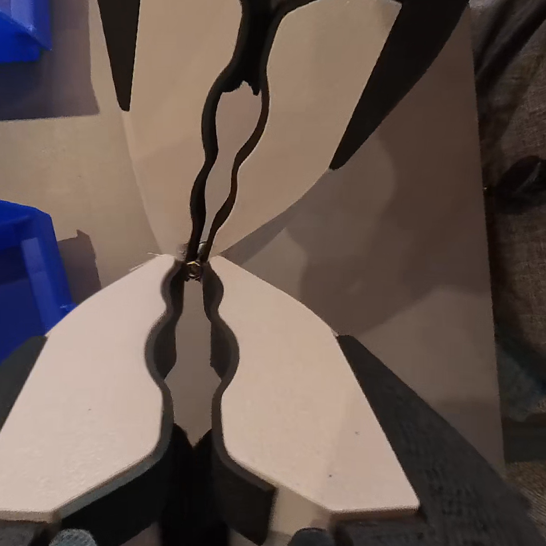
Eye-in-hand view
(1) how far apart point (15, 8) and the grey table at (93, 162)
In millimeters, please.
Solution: approximately 99 mm
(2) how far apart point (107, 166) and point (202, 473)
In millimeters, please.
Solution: approximately 230 mm
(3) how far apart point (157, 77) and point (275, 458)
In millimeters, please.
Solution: approximately 101 mm
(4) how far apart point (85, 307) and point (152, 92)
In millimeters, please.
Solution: approximately 62 mm
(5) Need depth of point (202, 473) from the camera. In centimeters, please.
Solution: approximately 31.9 cm
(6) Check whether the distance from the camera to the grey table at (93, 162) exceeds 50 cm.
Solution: no
